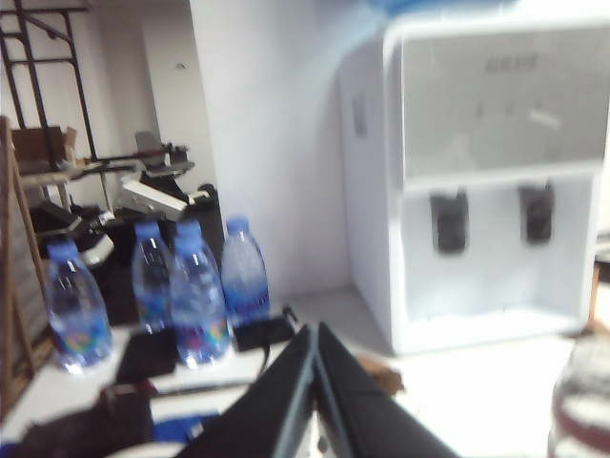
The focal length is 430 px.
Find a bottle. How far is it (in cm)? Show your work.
Pixel: (74, 302)
Edge pixels: (59, 243), (90, 366)
Span in pixels = sqrt((90 - 59)**2 + (366 - 243)**2) = 127 px
Real span ~ 17.0 cm
Depth = focal length * real span / span in pixels = 430 * 17.0 / 127 = 57.6 cm
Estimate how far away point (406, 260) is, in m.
0.527
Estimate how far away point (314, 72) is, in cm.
65.1
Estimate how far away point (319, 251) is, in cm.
73.0
